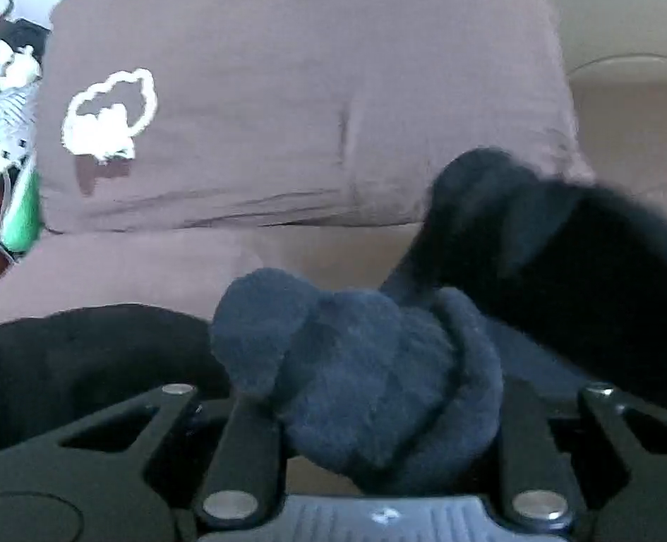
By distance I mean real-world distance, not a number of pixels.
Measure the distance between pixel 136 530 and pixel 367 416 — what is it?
0.04 m

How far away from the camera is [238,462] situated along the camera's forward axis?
0.07 metres

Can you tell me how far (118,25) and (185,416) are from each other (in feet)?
1.55

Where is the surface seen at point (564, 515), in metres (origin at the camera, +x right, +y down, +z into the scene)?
(0.031, 0.033, 0.061)

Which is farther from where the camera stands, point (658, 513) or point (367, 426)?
point (367, 426)

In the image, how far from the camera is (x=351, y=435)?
81 mm

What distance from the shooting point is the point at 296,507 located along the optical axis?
0.219 ft

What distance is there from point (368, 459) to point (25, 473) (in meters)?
0.06

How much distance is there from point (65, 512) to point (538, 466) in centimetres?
7.0

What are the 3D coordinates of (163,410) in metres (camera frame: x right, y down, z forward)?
(-0.031, 0.025, 0.089)

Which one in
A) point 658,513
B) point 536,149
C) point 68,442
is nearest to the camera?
point 658,513

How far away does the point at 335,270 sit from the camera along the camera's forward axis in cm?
35.0

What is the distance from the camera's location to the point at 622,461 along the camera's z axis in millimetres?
68

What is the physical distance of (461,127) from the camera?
0.35m

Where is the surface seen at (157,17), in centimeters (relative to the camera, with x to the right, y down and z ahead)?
(-16.4, -22.7, 41.8)

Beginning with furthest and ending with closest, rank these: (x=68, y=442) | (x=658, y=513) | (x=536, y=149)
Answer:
(x=536, y=149) > (x=68, y=442) > (x=658, y=513)

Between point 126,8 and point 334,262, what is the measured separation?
330 mm

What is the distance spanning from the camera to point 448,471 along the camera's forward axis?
0.08 m

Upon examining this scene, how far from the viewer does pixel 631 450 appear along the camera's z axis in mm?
70

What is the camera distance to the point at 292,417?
0.08m

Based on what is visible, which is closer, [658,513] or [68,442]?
[658,513]
